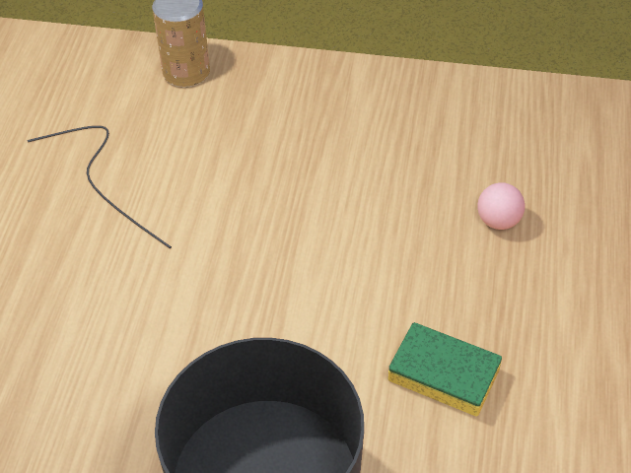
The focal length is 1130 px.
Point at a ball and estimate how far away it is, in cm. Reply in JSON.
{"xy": [501, 206], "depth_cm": 133.9}
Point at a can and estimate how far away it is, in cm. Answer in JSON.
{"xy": [181, 41], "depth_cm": 148.5}
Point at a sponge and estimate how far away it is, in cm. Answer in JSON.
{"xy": [445, 369], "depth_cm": 121.9}
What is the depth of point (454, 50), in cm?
255.1
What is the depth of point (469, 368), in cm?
122.0
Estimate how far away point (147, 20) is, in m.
2.633
